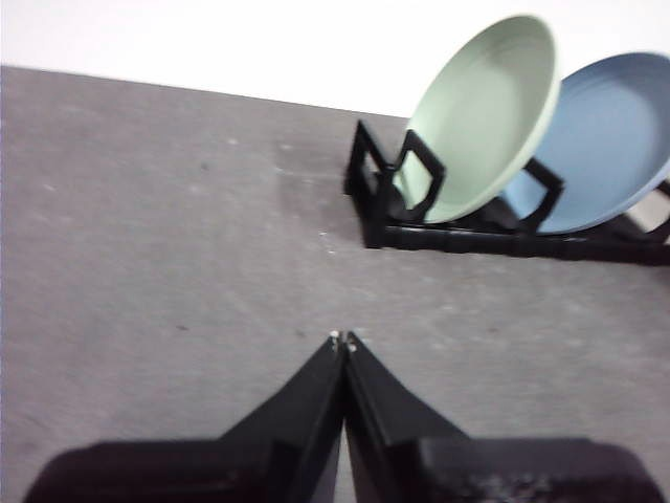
What distance is the rack seen at x=492, y=230 from the robot's fingertips, in millimeters? Leave out the unit.

361

Which way and how far, horizontally and vertically, to line the fingers up with the green plate seen at x=483, y=115, in millimeters?

right: 135; up: 34

Does the TCP fall short of the blue plate seen at x=605, y=141 after 800 millimetres along its heading?

No.

Along the approach direction, how far must the gripper still advance to reach the green plate seen at x=483, y=115, in millimeters? Leave out the unit.

362

Does the blue plate seen at x=605, y=141 sit on the left-hand side of the gripper in this picture?

No.

